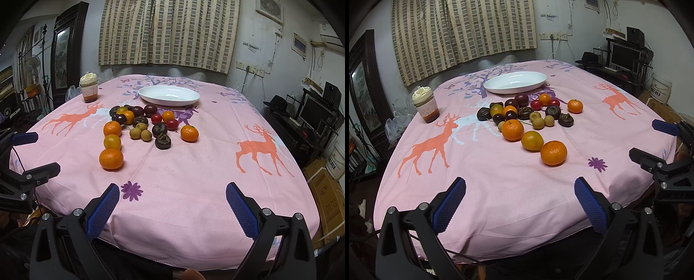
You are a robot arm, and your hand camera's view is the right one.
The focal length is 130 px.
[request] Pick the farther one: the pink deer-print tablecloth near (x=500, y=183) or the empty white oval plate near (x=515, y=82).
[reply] the empty white oval plate
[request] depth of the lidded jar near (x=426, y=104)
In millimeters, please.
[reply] ~350 mm
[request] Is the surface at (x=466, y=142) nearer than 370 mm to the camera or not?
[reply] yes
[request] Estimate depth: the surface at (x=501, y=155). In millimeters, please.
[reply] ~246 mm
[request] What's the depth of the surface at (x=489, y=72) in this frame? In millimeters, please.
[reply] ~729 mm
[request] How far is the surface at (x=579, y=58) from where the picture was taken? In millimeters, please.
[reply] ~1259 mm
